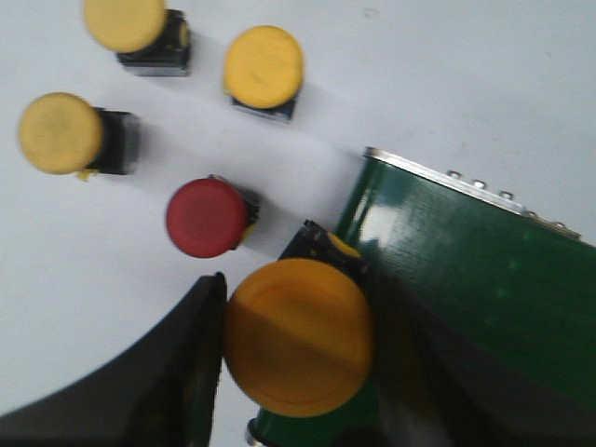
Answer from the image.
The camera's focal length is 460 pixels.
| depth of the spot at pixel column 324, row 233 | 17 cm. |
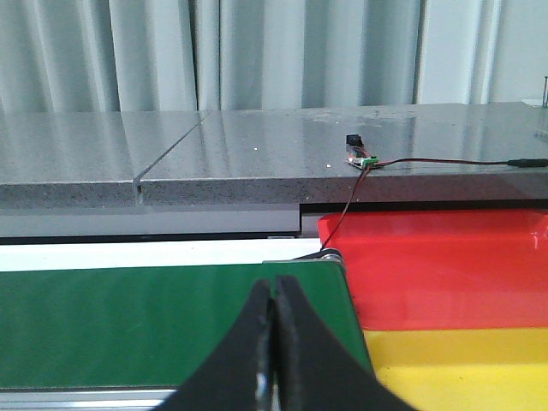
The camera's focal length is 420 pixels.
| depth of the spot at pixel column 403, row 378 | 35 cm. |
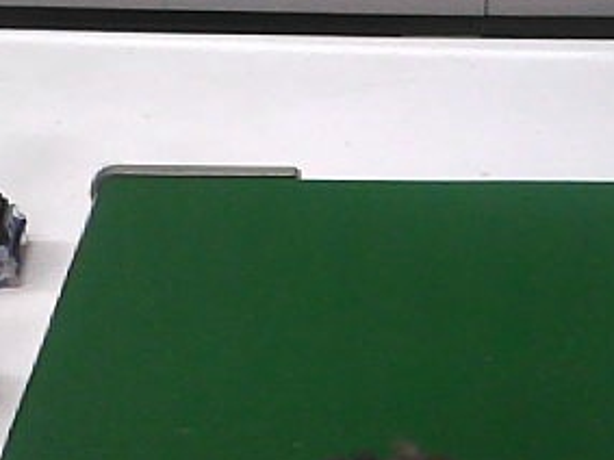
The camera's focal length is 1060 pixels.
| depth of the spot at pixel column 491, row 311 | 35 cm. |
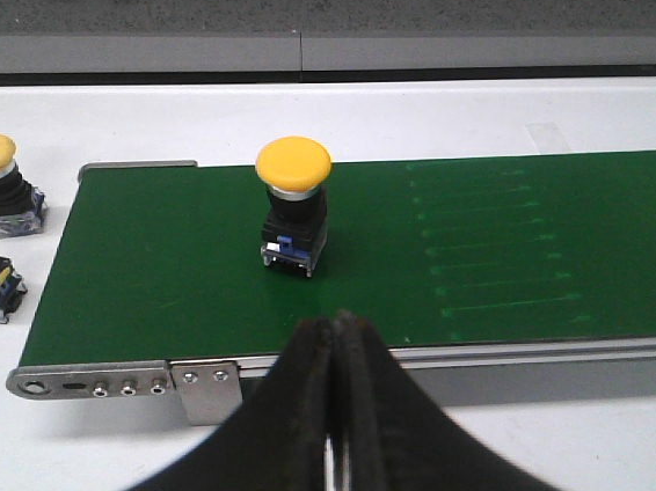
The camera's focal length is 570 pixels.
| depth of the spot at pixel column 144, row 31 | 53 cm. |
